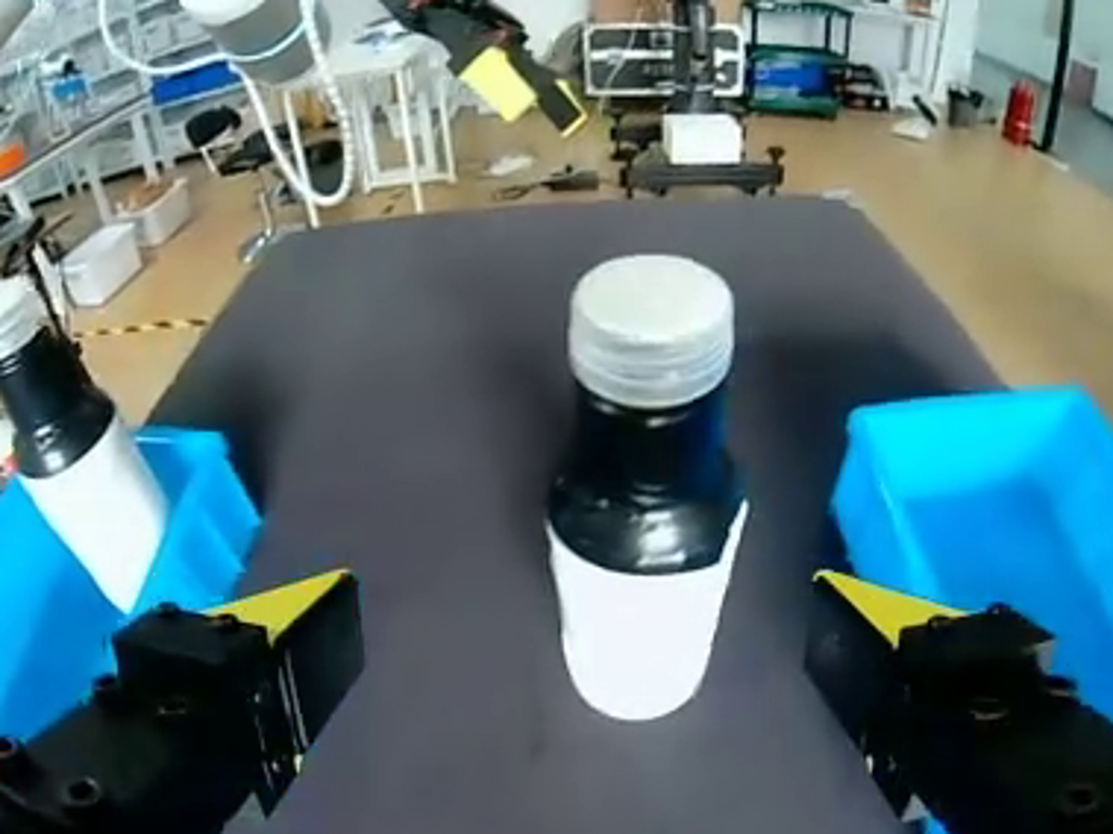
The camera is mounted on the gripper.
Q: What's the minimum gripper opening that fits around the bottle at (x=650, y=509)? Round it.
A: 6 cm.
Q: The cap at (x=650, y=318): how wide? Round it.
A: 4 cm.
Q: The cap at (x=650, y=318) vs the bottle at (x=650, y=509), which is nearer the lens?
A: The cap.
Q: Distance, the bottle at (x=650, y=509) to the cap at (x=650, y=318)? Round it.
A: 6 cm.
